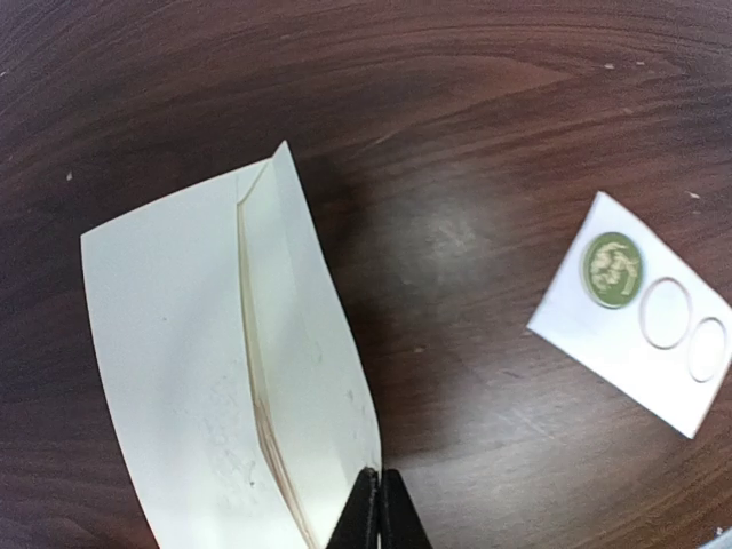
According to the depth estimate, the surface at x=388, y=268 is 14.7 cm from the camera.
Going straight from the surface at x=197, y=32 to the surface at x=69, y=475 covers 25.2 cm.
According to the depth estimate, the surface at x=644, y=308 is 14.1 cm from the camera.
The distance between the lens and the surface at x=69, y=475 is 15.4 cm.
